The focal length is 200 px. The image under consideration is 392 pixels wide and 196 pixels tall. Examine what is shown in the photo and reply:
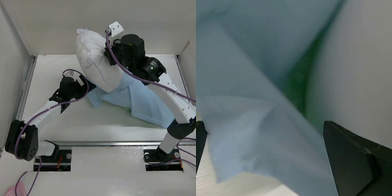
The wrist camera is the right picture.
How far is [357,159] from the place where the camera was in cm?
9.5

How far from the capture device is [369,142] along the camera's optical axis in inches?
4.00

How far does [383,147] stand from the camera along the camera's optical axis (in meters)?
0.093

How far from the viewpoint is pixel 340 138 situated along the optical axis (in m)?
0.116

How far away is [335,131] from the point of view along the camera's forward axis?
0.125 m

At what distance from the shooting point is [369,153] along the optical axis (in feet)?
0.283

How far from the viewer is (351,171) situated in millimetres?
100

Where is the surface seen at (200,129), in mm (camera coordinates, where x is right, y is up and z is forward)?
(-67, -23, 136)

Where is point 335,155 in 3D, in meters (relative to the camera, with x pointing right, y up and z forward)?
(0.025, -0.036, 0.125)

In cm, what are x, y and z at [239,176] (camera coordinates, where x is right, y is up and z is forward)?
(-9.1, -13.1, 31.6)

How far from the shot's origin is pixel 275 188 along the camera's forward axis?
1.316ft

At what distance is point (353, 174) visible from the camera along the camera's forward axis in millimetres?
98
